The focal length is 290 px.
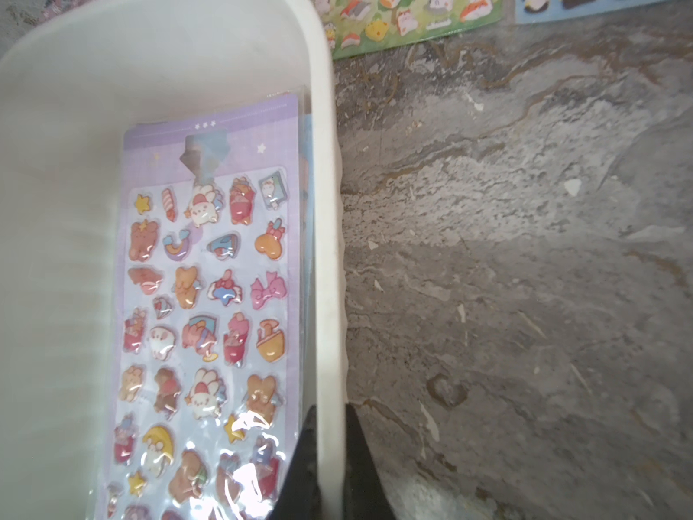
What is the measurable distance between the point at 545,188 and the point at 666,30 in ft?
0.21

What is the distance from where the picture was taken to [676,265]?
0.10m

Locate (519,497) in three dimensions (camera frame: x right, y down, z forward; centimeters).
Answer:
(6.1, 7.8, 10.5)

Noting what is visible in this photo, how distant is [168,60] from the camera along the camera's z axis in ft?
0.41

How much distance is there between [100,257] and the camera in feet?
0.48

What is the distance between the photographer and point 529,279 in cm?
11.3

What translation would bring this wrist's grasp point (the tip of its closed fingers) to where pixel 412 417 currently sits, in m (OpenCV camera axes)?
(0.030, 0.010, 0.024)

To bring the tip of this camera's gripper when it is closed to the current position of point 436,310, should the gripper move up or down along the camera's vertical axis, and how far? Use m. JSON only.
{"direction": "up", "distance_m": 0.031}

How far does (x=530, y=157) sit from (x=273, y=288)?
115 mm

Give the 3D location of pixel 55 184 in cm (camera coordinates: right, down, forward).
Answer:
(-13.6, -3.3, 13.1)

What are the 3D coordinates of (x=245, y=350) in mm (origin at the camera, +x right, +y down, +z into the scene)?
(-44, 36, 123)

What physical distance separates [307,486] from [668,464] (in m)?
0.11

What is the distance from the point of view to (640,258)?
0.10 m

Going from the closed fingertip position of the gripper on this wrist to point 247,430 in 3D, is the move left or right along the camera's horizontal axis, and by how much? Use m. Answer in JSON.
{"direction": "left", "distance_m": 0.038}

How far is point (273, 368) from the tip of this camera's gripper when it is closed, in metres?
0.04

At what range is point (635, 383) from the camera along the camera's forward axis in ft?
0.33

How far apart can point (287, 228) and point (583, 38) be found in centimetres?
13.6

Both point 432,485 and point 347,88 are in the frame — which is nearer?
point 432,485

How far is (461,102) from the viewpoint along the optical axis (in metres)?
0.13

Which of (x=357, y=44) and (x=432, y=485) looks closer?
(x=432, y=485)

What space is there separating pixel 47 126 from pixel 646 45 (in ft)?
0.80

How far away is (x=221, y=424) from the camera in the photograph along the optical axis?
12.2cm

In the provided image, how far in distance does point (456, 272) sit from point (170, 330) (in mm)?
130

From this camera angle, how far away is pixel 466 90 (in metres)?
0.13

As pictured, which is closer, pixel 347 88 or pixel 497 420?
pixel 497 420
